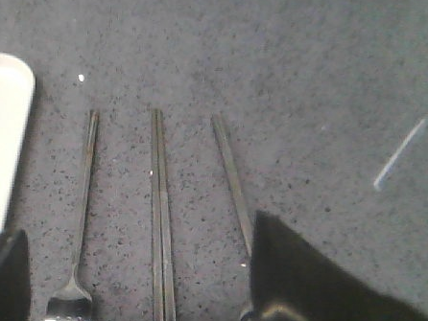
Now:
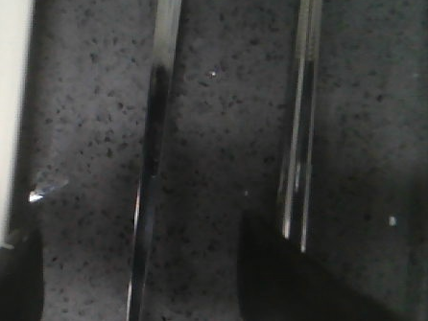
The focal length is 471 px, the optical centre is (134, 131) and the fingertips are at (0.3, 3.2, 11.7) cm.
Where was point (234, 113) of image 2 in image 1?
[126, 176]
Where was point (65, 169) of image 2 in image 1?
[36, 208]
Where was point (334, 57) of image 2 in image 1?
[172, 150]
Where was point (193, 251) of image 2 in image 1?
[109, 245]
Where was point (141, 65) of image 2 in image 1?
[77, 159]
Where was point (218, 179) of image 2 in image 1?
[120, 207]
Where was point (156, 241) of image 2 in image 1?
[88, 241]
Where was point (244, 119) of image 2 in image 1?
[131, 179]
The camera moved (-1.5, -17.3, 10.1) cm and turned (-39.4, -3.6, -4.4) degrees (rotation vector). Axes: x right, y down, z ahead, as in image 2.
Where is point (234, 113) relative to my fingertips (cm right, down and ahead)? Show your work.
Same point in image 1: (126, 176)
Lens distortion: small
With the camera's turn undone = (126, 176) rotated by (39.4, 3.6, 4.4) degrees = (169, -186)
Parallax in y = -186 - 113 = -299 px
Pixels from centre = -186 - 131 = -317 px
Depth = (focal length * move down - pixels from centre * move ahead) / parallax = (471 * (-17.3) - (-317) * 10.1) / (-299) = (-8148.3 - (-3201.7)) / (-299) = -4946.6 / (-299) = 16.5 cm
Right of the camera = (x - centre x) * depth / focal length = (234 - 134) * 16.5 / 471 = 3.5 cm
Down from the camera = (y - centre y) * depth / focal length = (113 - 131) * 16.5 / 471 = -0.6 cm
From the fingertips = (right, down, depth) - fingertips = (3.5, -0.6, 16.5) - (0.3, 3.2, 11.7) = (3.2, -3.8, 4.8) cm
Between the fingers? no
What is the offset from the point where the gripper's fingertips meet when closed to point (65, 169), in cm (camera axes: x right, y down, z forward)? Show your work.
Same point in image 1: (36, 208)
Lens distortion: small
With the camera's turn undone = (36, 208) rotated by (39.4, 3.6, 4.4) degrees = (63, -149)
Parallax in y = -149 - 169 = -318 px
Pixels from centre = -149 - 131 = -280 px
Depth = (focal length * move down - pixels from centre * move ahead) / parallax = (471 * (-17.3) - (-280) * 10.1) / (-318) = (-8148.3 - (-2828)) / (-318) = -5320.3 / (-318) = 16.7 cm
Right of the camera = (x - centre x) * depth / focal length = (65 - 134) * 16.7 / 471 = -2.4 cm
Down from the camera = (y - centre y) * depth / focal length = (169 - 131) * 16.7 / 471 = 1.3 cm
From the fingertips = (right, down, depth) - fingertips = (-2.4, 1.3, 16.7) - (0.3, 3.2, 11.7) = (-2.7, -1.9, 5.0) cm
Between the fingers? no
